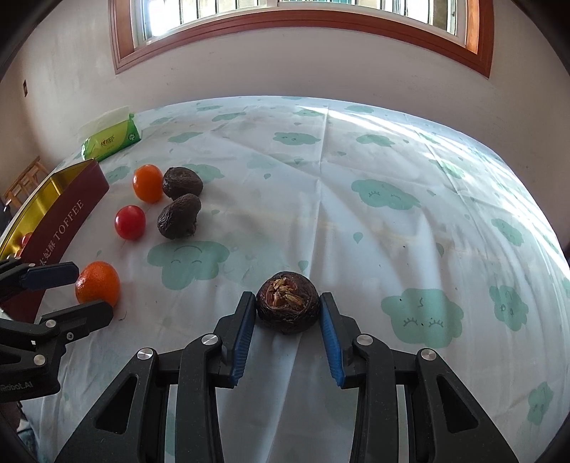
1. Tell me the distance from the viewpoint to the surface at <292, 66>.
543 millimetres
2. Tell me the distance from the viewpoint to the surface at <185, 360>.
63 millimetres
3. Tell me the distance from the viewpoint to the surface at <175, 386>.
91 millimetres
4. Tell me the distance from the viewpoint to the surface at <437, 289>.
128 millimetres
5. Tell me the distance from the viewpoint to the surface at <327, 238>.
161 millimetres
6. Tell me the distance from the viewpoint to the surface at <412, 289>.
130 millimetres
